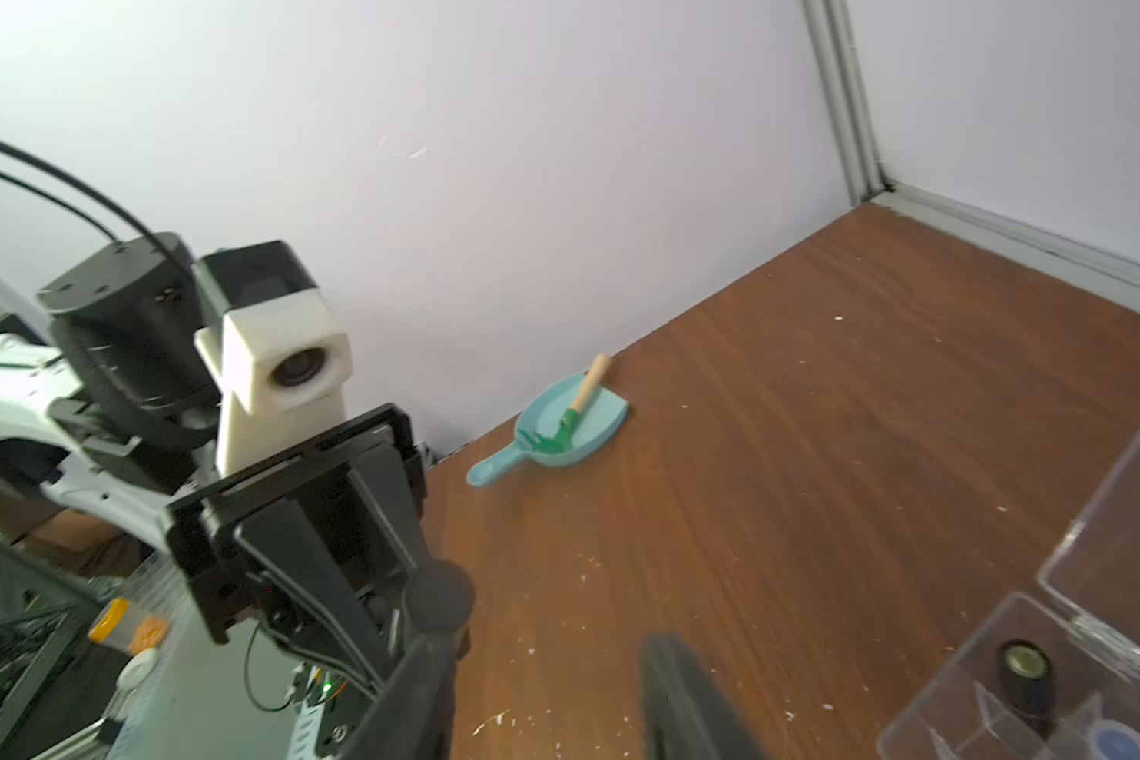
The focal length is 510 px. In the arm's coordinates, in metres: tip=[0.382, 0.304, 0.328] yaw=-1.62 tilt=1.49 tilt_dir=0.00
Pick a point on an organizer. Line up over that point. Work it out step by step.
Organizer: at (1121, 635)
Where the gripper would land: below the image
Error right in the image ≈ 0.192 m
Error up in the image ≈ 0.109 m
Image right, in the arm's axes = (cos(yaw), sin(yaw)) = (cos(-1.62), sin(-1.62)) = (-0.049, -0.999)
Image up, in the arm's axes = (-sin(yaw), cos(yaw)) = (0.999, -0.049)
Move = error right * image right + error up * image up = 0.192 * (-0.049, -0.999) + 0.109 * (0.999, -0.049) = (0.099, -0.197) m
New position = tip + move = (0.382, 0.304) + (0.099, -0.197) = (0.481, 0.107) m
Distance to move = sqrt(0.099^2 + (-0.197)^2) = 0.220 m
Lined up already (within 0.02 m)? 0.220 >= 0.02, so no
